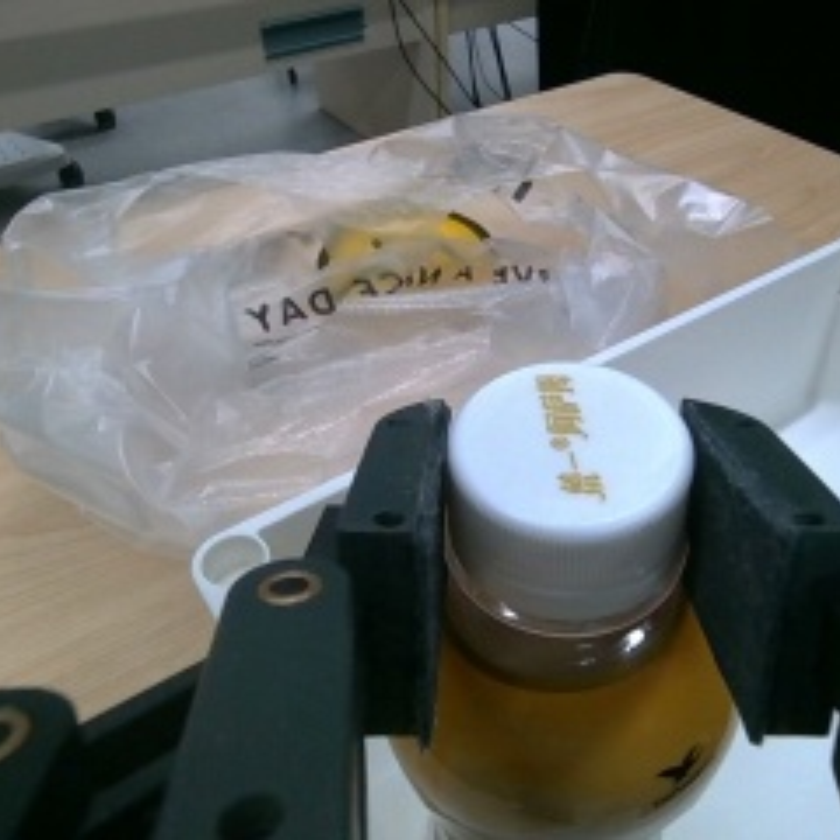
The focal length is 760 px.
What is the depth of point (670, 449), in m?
0.09
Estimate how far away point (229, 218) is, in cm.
35.5
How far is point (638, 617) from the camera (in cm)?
8.4
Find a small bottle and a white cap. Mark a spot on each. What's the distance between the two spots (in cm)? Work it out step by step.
Small bottle: pixel (582, 698), depth ≈ 8.5 cm
White cap: pixel (579, 568), depth ≈ 7.9 cm
Difference across the image ≈ 1.6 cm
Depth difference = 8.5 - 7.9 = 0.6 cm
Straight-line distance = sqrt(difference across the image^2 + depth difference^2) = sqrt(1.6^2 + 0.6^2) = 1.7 cm
